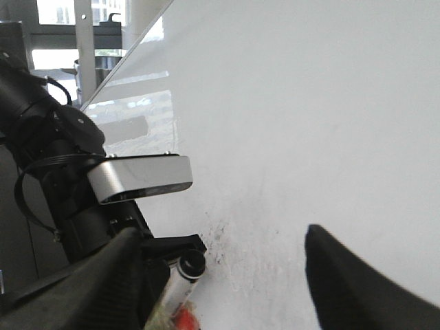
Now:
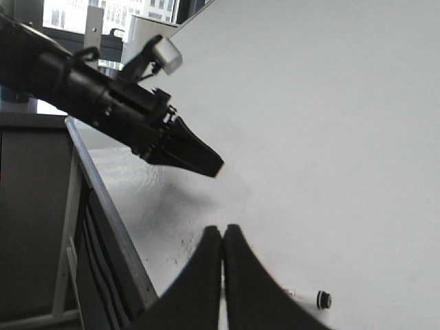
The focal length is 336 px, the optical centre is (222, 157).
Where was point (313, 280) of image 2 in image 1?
hidden
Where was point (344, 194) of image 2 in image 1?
[376, 160]
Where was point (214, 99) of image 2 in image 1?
[216, 71]
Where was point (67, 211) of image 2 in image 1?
hidden
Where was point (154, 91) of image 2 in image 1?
moved
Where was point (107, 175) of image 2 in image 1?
hidden
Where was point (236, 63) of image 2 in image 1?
[234, 27]
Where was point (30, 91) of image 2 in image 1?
moved
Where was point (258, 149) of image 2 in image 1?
[271, 121]
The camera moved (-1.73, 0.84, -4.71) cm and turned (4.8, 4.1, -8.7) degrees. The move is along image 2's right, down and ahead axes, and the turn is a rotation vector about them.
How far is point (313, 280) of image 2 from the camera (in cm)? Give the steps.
Same point in image 1: hidden, so can't triangulate
Depth ~ 32.4 cm
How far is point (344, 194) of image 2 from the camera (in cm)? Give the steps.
Same point in image 1: (376, 160)
Lens distortion: small
With the camera's turn undone = (376, 160) rotated by (-4.8, -4.1, 8.7) degrees = (345, 209)
Disparity in y = 209 - 194 = 15 px
Pixels from centre = 209 - 157 = 52 px
Depth = (focal length * move down - pixels from centre * move ahead) / disparity = (336 * 0.84 - 52 * (-4.71)) / 15 = (282.24 - (-244.92)) / 15 = 527.16 / 15 = 35.1 cm
